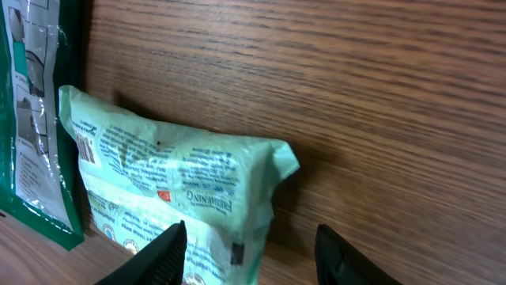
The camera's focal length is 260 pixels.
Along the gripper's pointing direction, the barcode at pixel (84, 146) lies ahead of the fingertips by 4.5 centimetres.
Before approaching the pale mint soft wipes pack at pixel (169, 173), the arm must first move 3.3 centimetres left and 1.6 centimetres up.
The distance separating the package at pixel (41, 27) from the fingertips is 14.7 centimetres.
